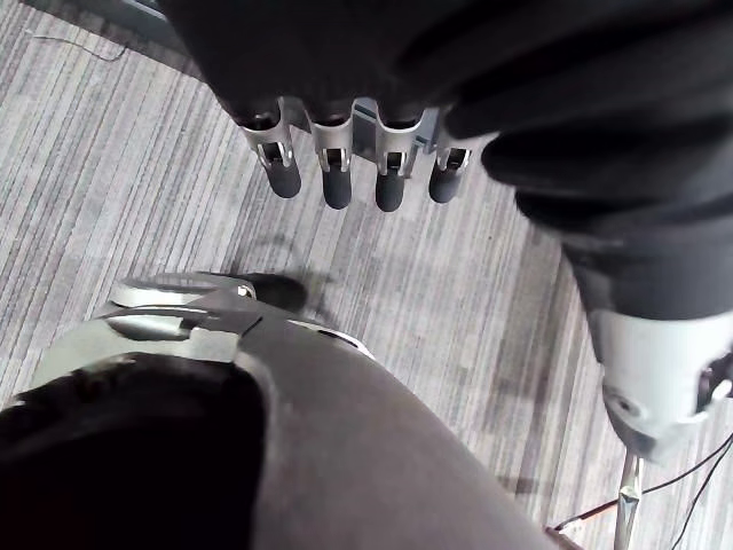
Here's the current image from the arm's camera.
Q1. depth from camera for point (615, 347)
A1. 89mm.

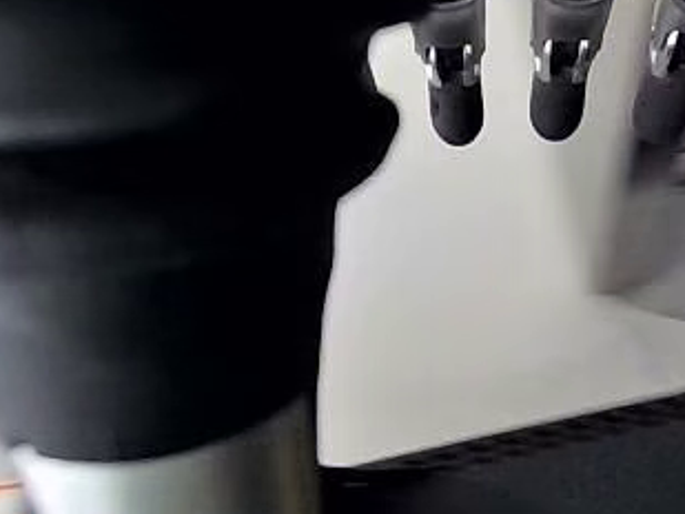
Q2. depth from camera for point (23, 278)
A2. 62mm.

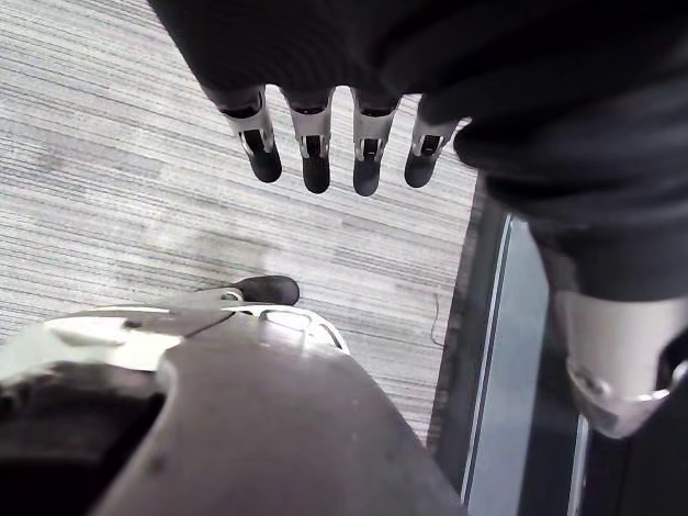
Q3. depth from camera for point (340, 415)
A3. 77mm.

